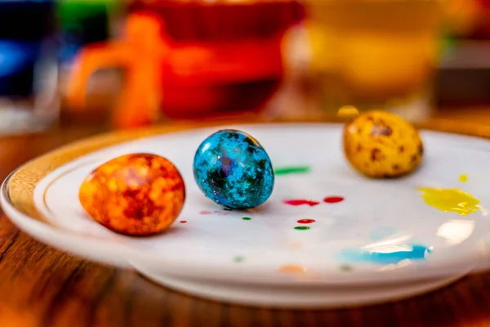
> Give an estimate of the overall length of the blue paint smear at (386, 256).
2.4 cm
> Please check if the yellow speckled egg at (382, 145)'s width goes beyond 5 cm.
no
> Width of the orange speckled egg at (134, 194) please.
2.5 cm
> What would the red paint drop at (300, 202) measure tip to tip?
1.3 cm
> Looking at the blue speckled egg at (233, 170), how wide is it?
2.5 cm
